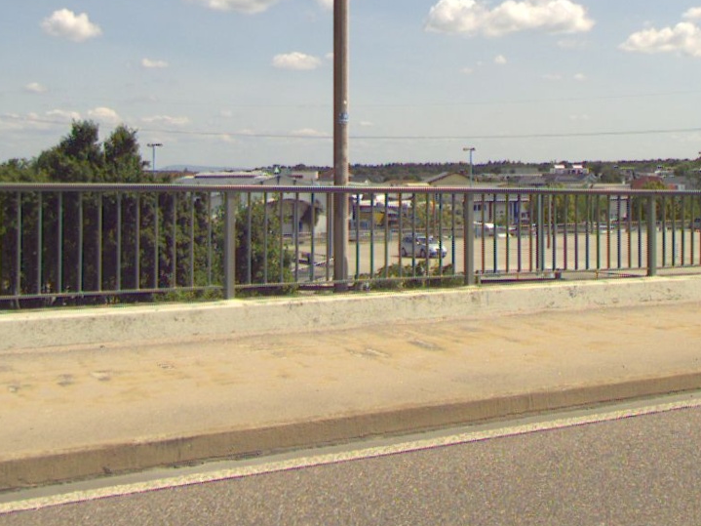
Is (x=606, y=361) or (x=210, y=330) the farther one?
(x=210, y=330)

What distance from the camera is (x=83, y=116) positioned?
47.5 m

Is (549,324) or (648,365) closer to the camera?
(648,365)

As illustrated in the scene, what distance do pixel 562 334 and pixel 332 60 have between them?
3067 mm

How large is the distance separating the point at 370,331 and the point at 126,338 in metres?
1.91

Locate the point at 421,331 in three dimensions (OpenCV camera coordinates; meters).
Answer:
(0.57, 0.52, 7.85)

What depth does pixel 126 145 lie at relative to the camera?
4688 centimetres

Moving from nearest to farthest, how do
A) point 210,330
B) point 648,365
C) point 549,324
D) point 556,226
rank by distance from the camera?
1. point 648,365
2. point 210,330
3. point 549,324
4. point 556,226

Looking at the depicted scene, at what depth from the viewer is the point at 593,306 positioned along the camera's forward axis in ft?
30.4

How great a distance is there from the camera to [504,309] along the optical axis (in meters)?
8.92

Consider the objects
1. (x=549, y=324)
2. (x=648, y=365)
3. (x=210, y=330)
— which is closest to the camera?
(x=648, y=365)

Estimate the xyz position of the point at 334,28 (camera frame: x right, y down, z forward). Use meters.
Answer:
(-0.15, -2.05, 8.60)

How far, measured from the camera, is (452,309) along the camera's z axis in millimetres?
8832

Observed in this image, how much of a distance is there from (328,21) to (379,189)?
1539 millimetres

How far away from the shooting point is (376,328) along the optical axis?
774 centimetres

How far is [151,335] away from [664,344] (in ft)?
12.7

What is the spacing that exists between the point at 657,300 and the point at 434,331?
323 cm

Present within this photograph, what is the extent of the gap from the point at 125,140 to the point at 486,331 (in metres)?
41.1

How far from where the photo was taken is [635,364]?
22.2 feet

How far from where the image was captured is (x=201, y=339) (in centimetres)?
711

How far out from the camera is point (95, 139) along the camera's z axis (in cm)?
4703

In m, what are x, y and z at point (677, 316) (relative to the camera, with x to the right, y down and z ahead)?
(2.93, 0.45, 8.87)

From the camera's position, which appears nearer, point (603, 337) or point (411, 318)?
point (603, 337)
